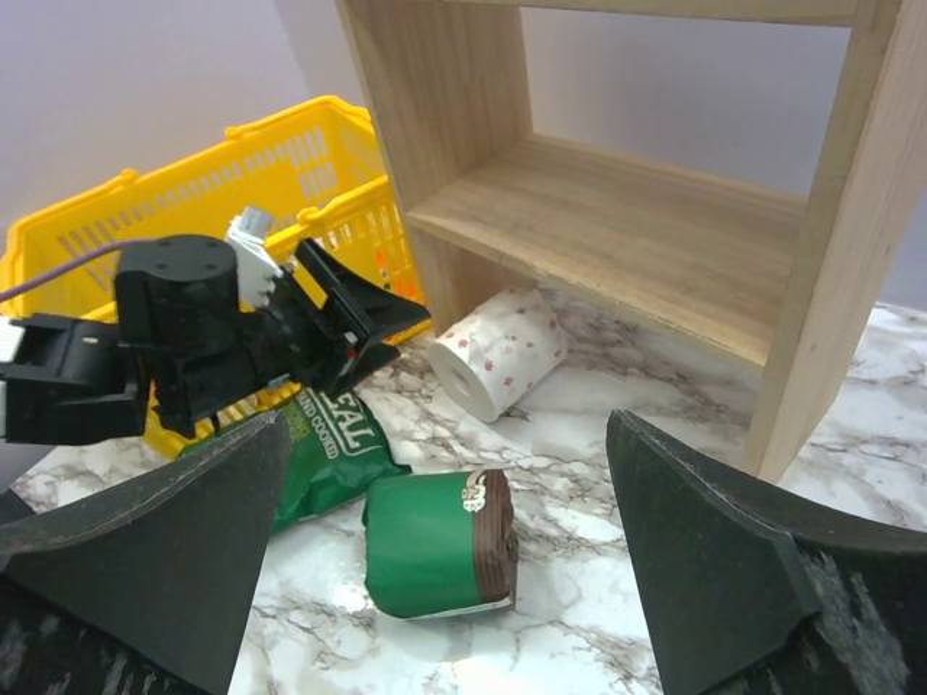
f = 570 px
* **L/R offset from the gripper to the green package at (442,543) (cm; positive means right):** -1.3
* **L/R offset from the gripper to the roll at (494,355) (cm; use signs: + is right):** 3.6
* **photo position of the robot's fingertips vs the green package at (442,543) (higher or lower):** higher
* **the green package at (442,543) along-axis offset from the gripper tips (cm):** 8.9
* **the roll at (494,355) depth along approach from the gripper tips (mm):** 286
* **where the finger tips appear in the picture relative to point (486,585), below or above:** above
